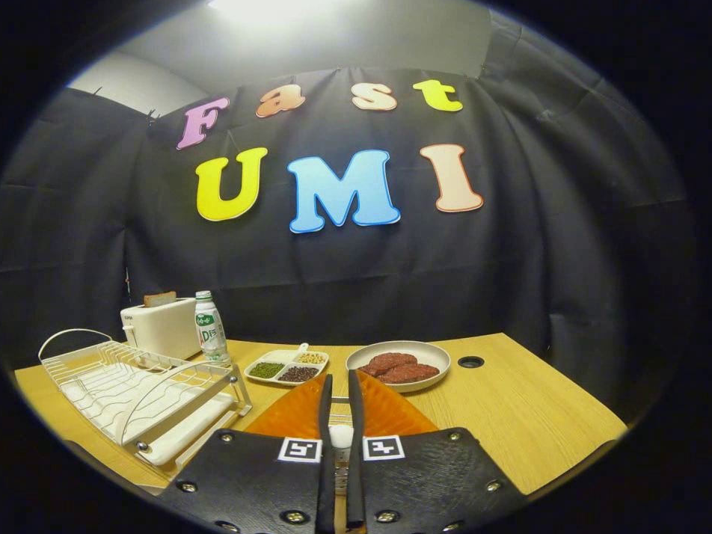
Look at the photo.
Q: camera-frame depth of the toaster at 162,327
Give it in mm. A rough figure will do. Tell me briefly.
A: 380 millimeters, roughly.
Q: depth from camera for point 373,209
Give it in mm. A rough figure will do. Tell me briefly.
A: 701 millimeters or so.
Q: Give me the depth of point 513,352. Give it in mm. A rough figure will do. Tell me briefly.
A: 403 millimeters or so.
